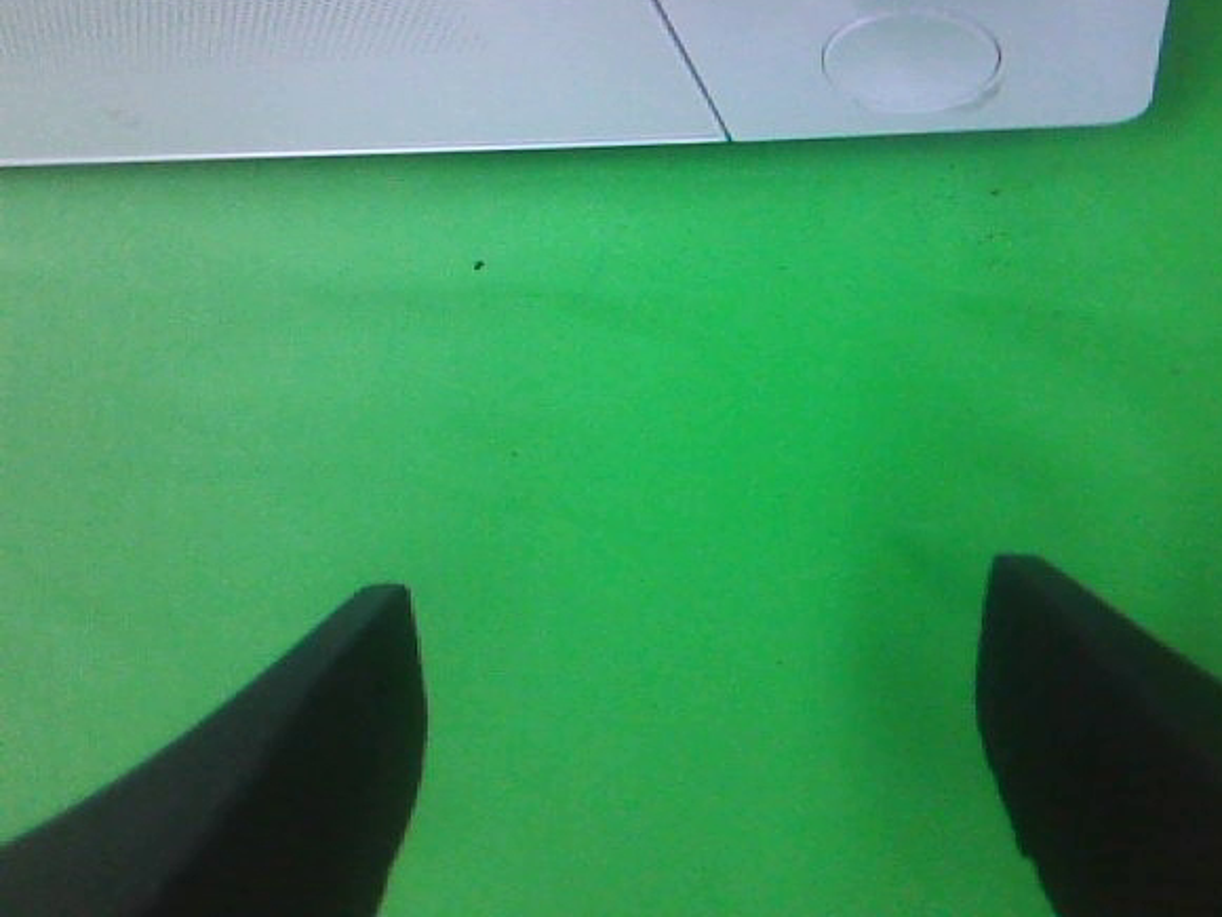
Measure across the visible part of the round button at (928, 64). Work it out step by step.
Physical size ≈ 3.1 cm
Opposite edges: (822, 64), (1001, 64)
Size in the image = 1001 - 822 = 179 px
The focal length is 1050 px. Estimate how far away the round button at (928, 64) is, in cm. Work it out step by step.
Depth = focal length * physical size / size in the image = 1050 * 3.1 / 179 = 18.2 cm
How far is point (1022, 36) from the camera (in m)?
0.176
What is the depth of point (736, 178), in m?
0.253
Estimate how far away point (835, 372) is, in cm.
23.1
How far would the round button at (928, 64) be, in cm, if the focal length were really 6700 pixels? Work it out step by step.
Depth = focal length * physical size / size in the image = 6700 * 3.1 / 179 = 116.0 cm
